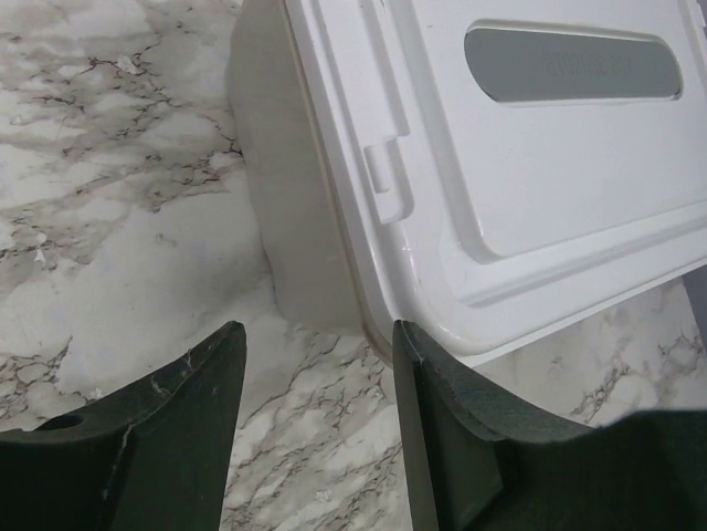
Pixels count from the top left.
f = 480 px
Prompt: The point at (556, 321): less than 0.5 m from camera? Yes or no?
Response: Yes

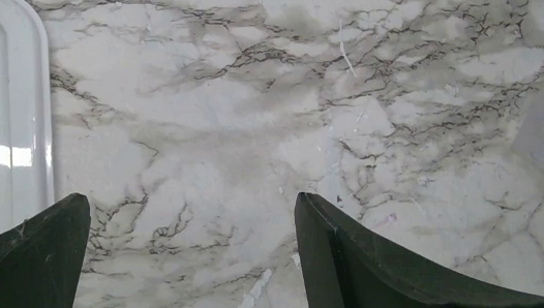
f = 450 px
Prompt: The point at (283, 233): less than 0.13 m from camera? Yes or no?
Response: No

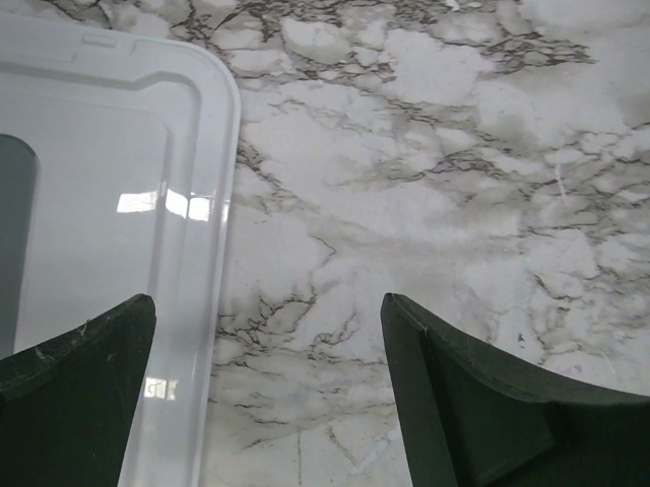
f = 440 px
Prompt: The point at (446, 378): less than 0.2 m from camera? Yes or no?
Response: Yes

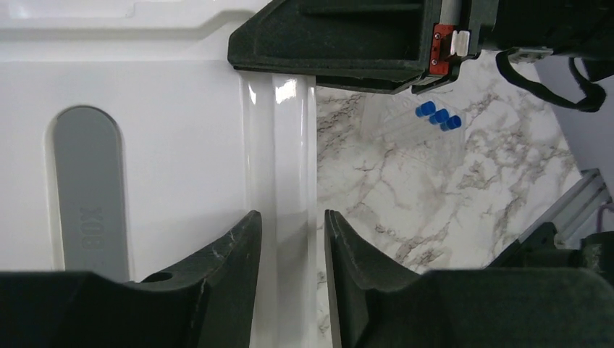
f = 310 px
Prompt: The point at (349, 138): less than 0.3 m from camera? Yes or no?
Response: No

